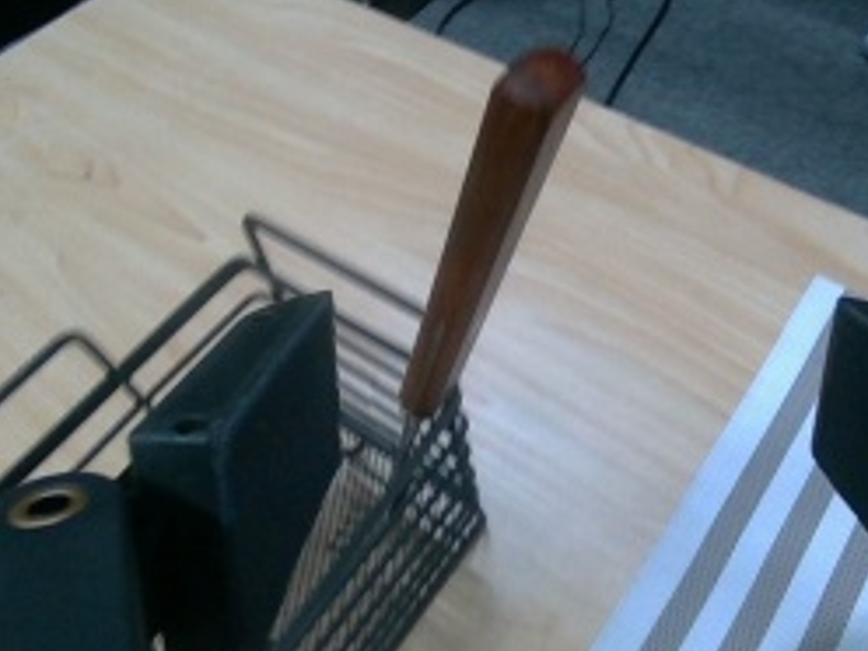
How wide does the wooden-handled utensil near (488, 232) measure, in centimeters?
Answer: 1.3
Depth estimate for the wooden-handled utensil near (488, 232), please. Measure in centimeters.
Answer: 12.8
